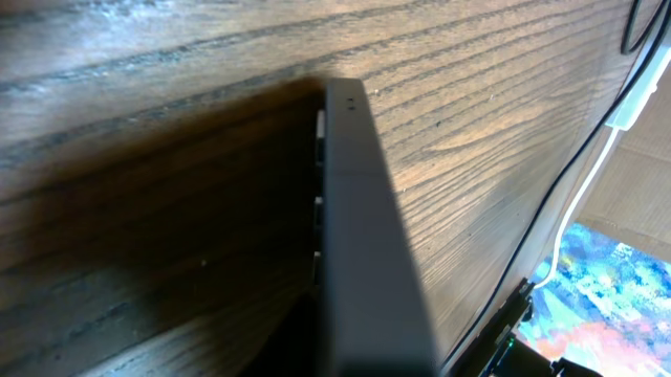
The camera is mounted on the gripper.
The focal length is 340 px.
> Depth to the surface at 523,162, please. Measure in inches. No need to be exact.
9 in
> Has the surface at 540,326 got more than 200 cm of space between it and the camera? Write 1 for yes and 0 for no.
0
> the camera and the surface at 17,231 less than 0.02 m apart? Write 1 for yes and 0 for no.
0
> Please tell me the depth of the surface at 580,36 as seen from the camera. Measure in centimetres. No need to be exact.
20 cm
